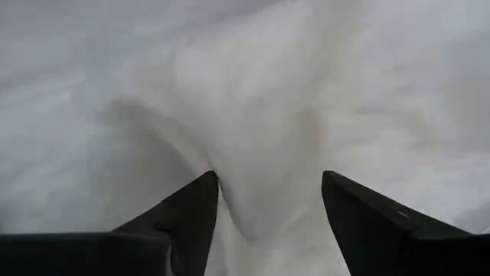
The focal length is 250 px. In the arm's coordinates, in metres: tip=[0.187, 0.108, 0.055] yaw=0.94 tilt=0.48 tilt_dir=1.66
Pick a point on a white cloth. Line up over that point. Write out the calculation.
White cloth: pixel (263, 153)
Where the gripper would land: (234, 168)
Error right in the picture ≈ 0.019 m
Error up in the picture ≈ 0.009 m
Picture right, in the arm's axes = (cos(yaw), sin(yaw)) = (cos(0.94), sin(0.94)) = (0.590, 0.808)
Picture up, in the arm's axes = (-sin(yaw), cos(yaw)) = (-0.808, 0.590)
Move = error right × picture right + error up × picture up = 0.019 × (0.590, 0.808) + 0.009 × (-0.808, 0.590) = (0.004, 0.021) m
Goal = tip + move = (0.187, 0.108) + (0.004, 0.021) = (0.191, 0.129) m
Length of the move = √(0.004² + 0.021²) = 0.021 m
Already lined up (within 0.02 m)? 0.021 ≥ 0.02, so no
